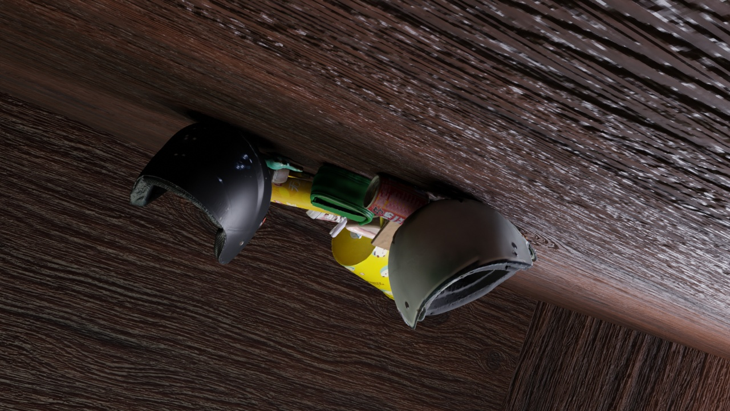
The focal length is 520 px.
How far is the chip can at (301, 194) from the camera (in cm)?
124.6
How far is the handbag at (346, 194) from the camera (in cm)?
100.3
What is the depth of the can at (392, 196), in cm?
87.4
